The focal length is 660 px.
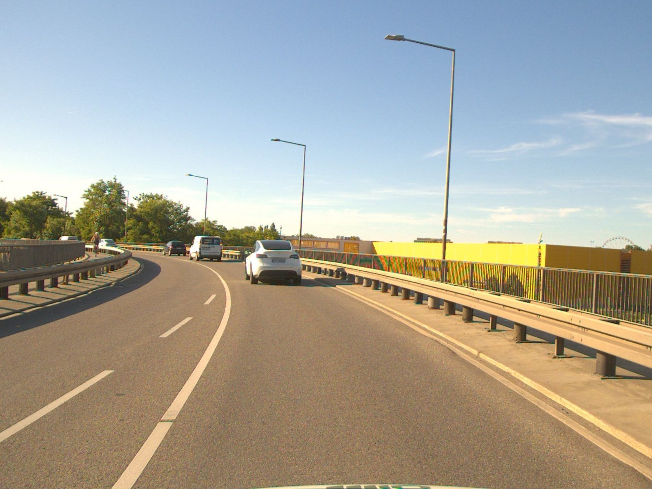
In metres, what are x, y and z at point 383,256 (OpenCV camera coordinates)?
(2.74, 0.55, 31.28)

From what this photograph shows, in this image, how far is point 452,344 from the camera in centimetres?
989

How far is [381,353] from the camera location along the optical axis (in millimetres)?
9046

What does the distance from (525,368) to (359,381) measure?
202 centimetres

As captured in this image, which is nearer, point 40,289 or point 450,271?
point 40,289

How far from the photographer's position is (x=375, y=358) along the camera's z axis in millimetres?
8781

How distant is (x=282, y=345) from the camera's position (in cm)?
991

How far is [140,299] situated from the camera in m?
17.7

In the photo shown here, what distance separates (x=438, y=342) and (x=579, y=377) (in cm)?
314

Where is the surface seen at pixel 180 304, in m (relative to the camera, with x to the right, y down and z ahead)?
(-3.68, 1.43, 16.72)

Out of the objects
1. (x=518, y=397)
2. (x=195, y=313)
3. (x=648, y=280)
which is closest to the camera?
(x=518, y=397)

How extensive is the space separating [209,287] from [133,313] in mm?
8142

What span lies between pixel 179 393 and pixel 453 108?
19639 millimetres

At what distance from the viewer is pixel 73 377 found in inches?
293

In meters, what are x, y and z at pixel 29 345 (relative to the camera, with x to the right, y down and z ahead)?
(-4.37, 1.41, 9.81)

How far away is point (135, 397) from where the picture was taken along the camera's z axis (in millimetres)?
6440

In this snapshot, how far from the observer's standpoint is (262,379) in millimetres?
7373

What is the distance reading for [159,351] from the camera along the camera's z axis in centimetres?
916

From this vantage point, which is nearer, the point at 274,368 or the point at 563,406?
the point at 563,406

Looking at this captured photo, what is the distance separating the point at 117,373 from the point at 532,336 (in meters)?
6.08

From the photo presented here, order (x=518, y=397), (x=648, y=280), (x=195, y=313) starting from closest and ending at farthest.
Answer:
(x=518, y=397), (x=648, y=280), (x=195, y=313)

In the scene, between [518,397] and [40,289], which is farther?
[40,289]

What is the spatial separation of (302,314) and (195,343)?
4392mm
